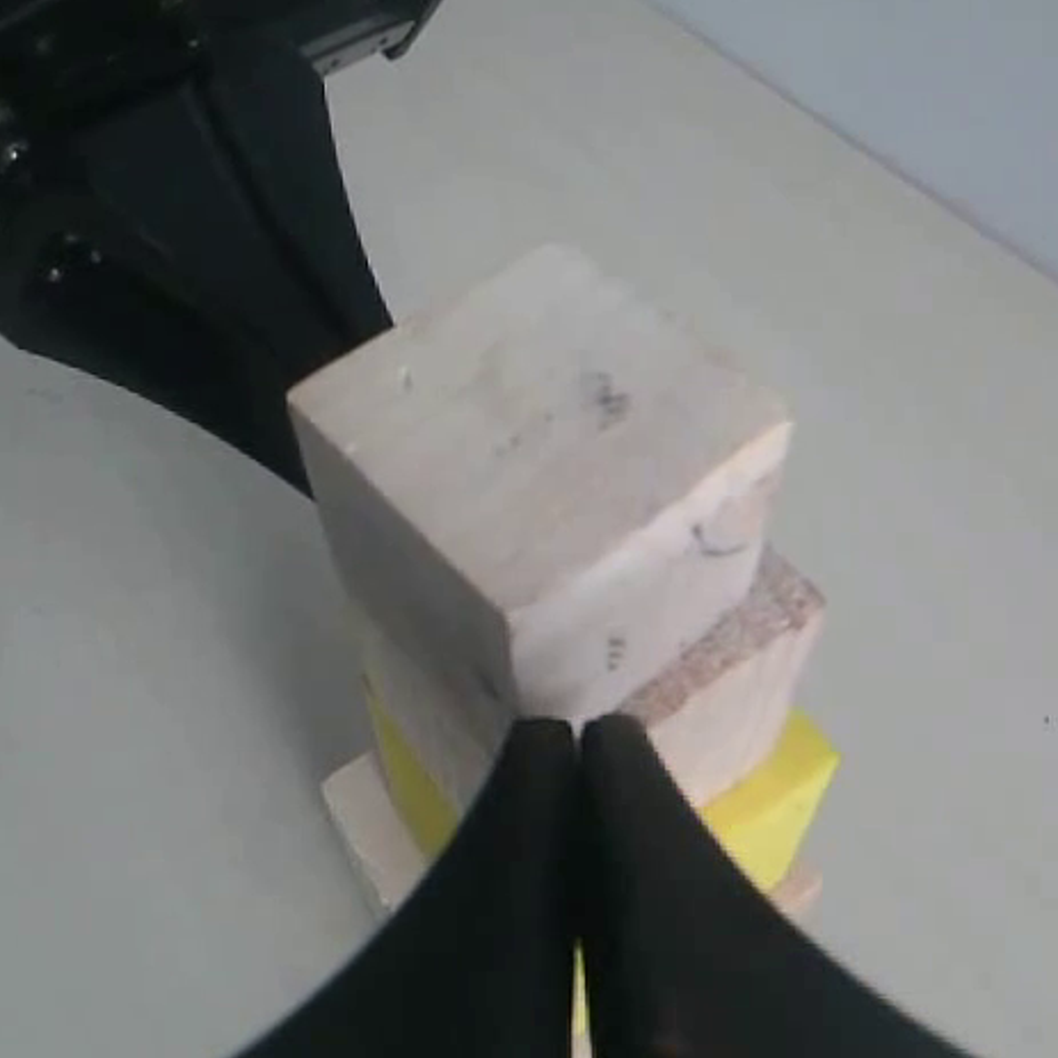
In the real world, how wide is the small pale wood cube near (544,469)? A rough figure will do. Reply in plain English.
The estimated width of the small pale wood cube near (544,469) is 2 inches.
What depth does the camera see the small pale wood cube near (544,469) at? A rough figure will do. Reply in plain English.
The small pale wood cube near (544,469) appears at a camera distance of 5 inches.
